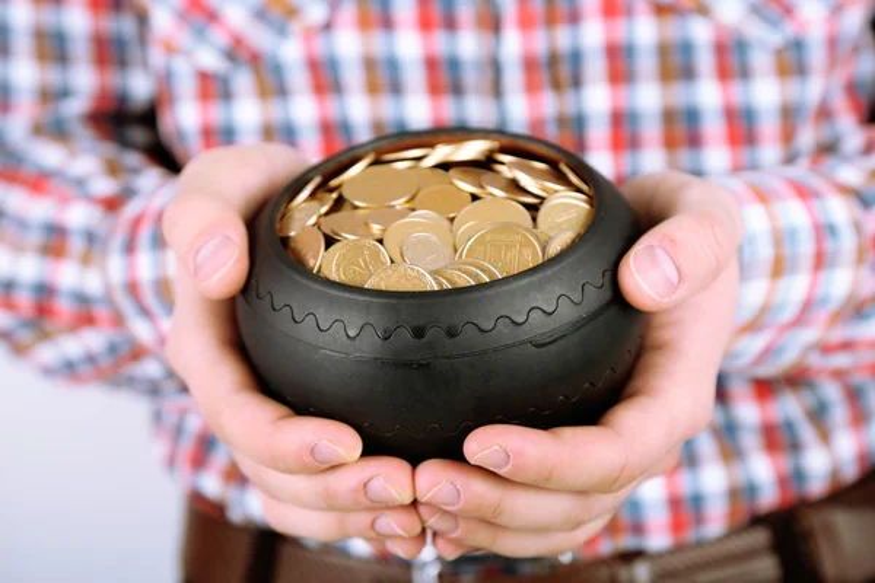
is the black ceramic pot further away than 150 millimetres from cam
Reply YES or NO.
YES.

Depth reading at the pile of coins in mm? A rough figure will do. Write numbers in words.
Four hundred eight millimetres.

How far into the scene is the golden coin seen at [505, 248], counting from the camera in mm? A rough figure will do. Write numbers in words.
Three hundred ninety-one millimetres.

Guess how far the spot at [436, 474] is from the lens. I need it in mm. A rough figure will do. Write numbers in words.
Three hundred eighty-five millimetres.

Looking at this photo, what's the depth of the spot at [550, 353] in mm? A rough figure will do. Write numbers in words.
Three hundred seventy-three millimetres.

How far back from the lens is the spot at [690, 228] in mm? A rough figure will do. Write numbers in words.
Four hundred six millimetres.

